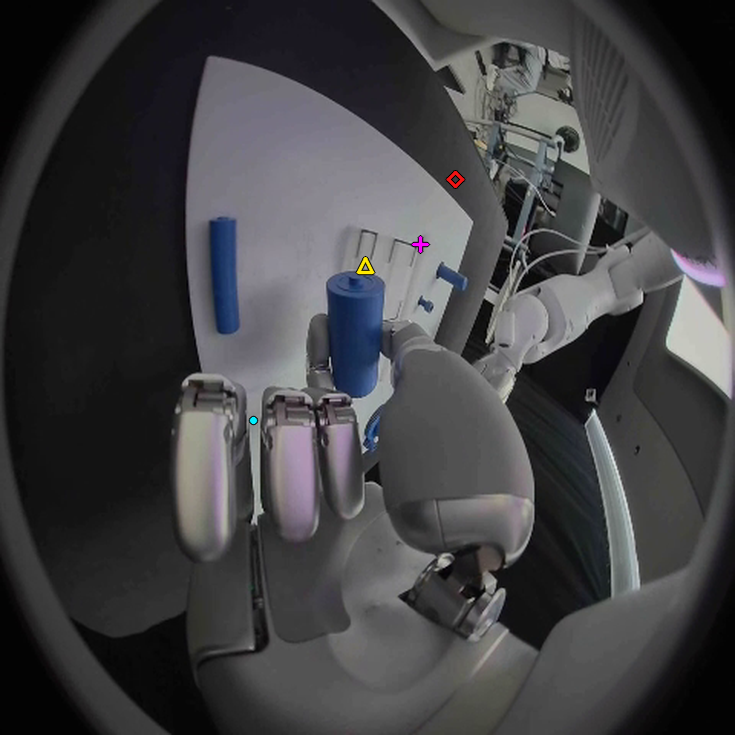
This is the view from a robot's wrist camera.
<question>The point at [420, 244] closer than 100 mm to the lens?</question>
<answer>nope</answer>
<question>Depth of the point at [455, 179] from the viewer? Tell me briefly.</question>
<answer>Around 224 mm.</answer>
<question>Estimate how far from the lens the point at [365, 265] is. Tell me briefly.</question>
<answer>The depth is 165 mm.</answer>
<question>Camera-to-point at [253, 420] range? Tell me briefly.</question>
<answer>Close to 158 mm.</answer>
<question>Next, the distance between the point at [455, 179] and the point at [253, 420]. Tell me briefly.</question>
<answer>Around 337 mm, point to point.</answer>
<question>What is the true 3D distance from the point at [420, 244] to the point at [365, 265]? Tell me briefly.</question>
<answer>Close to 100 mm.</answer>
